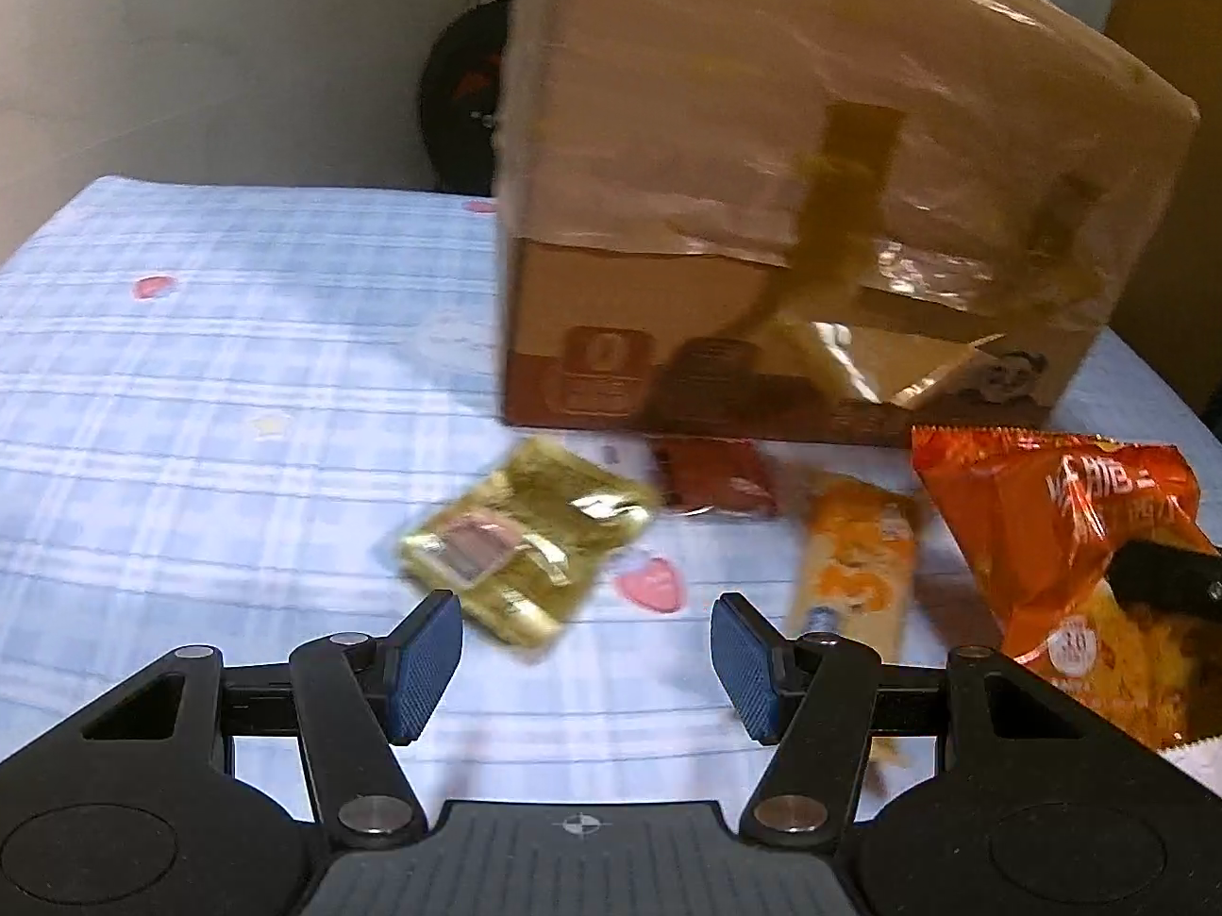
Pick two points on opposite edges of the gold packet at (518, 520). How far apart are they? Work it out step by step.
Physical span ≈ 5.5 cm
Opposite edges: (476, 485), (593, 582)
Apparent span = sqrt((593 - 476)^2 + (582 - 485)^2) = 152 px
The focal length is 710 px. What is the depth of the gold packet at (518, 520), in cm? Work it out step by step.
Distance = focal length * physical span / apparent span = 710 * 5.5 / 152 = 25.7 cm
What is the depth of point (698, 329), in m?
0.265
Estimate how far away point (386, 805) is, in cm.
6.1
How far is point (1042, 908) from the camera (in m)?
0.040
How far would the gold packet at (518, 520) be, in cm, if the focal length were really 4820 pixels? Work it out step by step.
Distance = focal length * physical span / apparent span = 4820 * 5.5 / 152 = 174.4 cm
